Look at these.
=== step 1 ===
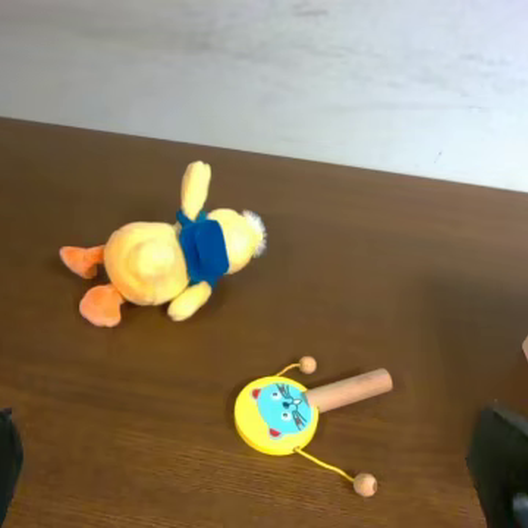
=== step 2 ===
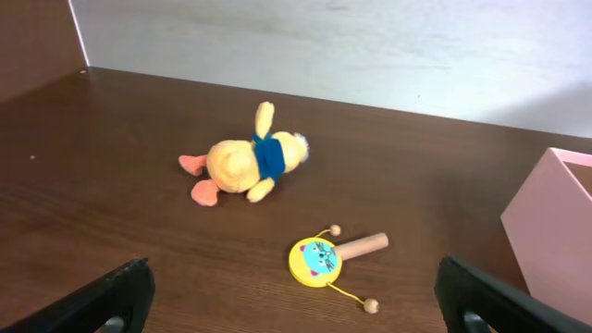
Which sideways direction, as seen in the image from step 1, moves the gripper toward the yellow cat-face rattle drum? right
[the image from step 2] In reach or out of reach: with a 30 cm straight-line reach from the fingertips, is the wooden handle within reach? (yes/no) yes
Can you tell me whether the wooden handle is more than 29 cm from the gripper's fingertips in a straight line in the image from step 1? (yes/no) no
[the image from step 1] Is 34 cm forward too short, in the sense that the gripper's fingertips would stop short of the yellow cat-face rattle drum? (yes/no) no
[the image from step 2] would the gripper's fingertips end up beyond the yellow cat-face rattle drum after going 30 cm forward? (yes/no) yes
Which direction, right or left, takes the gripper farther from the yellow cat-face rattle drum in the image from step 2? left
